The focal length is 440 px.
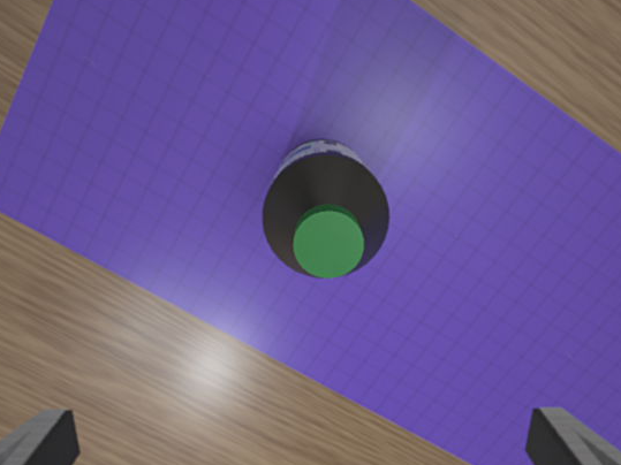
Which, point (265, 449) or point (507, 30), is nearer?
point (507, 30)

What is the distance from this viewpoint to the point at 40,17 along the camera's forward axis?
297mm

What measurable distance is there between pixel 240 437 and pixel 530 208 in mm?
309

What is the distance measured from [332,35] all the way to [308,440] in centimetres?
33.1

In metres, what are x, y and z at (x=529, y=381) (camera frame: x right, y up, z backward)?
(0.186, -0.127, -0.373)

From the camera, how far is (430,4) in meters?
0.293

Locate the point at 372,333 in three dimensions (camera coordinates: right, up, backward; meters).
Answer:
(0.051, -0.083, -0.361)

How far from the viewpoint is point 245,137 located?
317 mm

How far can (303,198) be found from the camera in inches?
8.16

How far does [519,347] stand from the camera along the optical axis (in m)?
0.364

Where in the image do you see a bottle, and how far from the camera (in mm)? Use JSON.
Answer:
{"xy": [326, 223], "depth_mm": 186}

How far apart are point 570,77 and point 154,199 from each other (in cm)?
30.7

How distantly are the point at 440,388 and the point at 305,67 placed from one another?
0.281 meters

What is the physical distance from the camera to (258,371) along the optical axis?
372 millimetres

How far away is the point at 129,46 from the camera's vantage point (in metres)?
0.301

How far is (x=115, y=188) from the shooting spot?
328 mm
